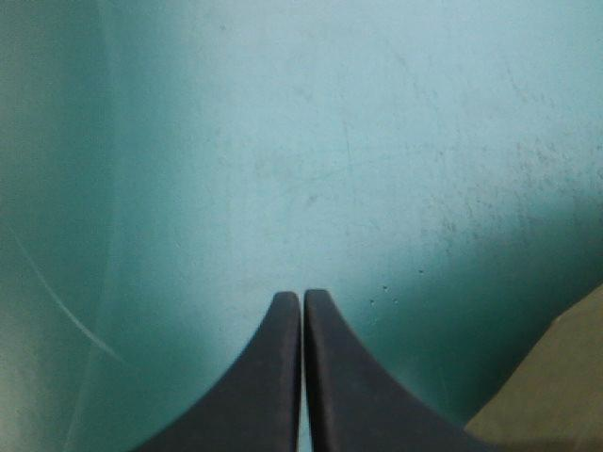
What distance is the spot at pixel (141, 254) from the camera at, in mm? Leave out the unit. 288
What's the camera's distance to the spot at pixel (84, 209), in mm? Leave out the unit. 287
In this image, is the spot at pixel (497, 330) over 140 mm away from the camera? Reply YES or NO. YES.
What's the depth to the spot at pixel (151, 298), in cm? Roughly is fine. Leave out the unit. 28
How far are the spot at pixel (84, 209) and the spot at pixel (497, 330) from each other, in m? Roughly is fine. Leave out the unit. 0.29
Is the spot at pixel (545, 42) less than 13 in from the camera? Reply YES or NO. NO.
